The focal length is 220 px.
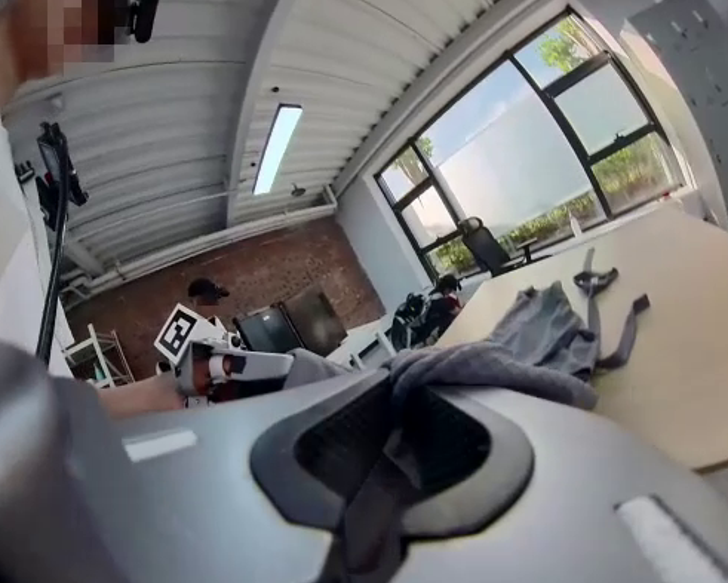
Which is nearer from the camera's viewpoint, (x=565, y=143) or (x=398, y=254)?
(x=565, y=143)

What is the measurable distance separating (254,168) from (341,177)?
152.5cm

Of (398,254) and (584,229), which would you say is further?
(398,254)

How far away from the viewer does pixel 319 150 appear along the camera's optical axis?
2586 millimetres

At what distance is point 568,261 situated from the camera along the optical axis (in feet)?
2.19

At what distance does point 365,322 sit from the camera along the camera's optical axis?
3.95 m

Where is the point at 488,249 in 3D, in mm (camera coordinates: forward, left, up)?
(1898, -1186, 382)

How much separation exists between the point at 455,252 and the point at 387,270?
1188 millimetres

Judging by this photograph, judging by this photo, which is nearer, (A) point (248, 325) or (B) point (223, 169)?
(A) point (248, 325)

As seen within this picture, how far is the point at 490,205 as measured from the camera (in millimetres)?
2351

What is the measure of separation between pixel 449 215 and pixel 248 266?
9.770 feet

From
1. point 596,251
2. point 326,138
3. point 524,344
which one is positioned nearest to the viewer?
point 524,344

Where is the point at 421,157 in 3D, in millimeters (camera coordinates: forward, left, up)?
(2658, -755, 1830)

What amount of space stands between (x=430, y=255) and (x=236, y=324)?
115.85 inches

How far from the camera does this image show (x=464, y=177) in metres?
2.42

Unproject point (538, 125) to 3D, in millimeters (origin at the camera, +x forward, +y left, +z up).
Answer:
(1506, -1792, 1725)

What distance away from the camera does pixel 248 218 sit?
3.34 metres

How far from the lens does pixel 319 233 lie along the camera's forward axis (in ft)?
12.77

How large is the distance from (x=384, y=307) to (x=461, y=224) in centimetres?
250.8

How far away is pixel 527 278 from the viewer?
813mm

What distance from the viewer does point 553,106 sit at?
4.154ft

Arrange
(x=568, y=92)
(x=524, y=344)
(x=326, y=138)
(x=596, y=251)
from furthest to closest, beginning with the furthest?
(x=326, y=138), (x=568, y=92), (x=596, y=251), (x=524, y=344)

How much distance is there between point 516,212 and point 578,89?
5.078 ft
